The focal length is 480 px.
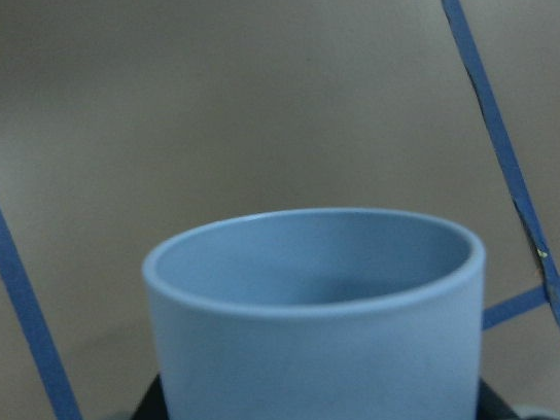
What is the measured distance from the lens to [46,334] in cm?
21.1

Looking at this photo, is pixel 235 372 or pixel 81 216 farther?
pixel 81 216

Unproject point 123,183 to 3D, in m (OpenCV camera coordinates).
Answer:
(-0.072, -0.012, 0.217)

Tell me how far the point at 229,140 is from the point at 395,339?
15.1 cm

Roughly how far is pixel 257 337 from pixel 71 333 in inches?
6.21

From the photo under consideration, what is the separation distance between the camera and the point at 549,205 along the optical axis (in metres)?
0.257

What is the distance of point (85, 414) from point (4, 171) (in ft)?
0.373

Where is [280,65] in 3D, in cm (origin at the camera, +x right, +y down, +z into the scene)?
(0.0, -7.0, 23.1)

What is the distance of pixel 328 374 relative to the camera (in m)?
0.086

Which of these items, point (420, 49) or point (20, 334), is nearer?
point (20, 334)

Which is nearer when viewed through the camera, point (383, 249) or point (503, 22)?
point (383, 249)

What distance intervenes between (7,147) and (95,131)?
0.038 meters

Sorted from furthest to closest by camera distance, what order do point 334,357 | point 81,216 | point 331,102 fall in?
point 331,102 → point 81,216 → point 334,357

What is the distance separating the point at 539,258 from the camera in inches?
10.08

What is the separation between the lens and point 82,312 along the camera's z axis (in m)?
0.214

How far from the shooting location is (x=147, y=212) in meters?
0.219

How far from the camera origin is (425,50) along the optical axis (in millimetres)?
245

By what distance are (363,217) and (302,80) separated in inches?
3.51

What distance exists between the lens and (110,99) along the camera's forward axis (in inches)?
8.51

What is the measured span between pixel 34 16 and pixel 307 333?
20.1cm

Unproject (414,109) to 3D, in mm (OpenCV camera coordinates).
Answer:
(68, -51, 244)

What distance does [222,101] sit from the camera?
22.6 centimetres

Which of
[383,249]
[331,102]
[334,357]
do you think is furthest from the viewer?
[331,102]
